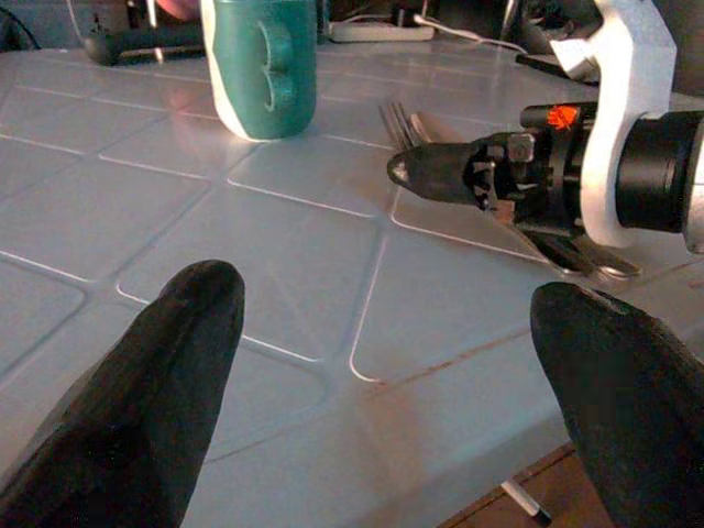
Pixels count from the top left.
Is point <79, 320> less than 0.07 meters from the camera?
No.

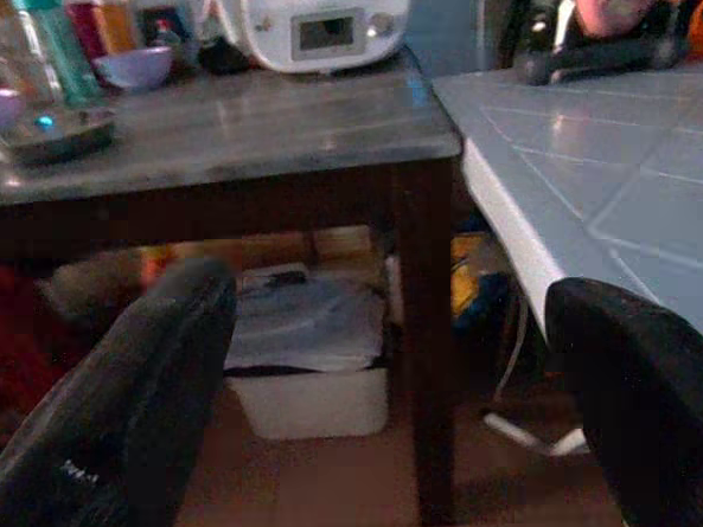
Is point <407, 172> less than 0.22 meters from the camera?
No.

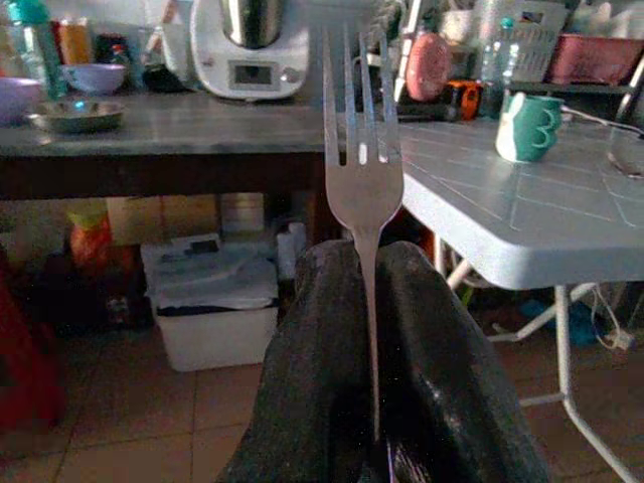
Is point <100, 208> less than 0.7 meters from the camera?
No.

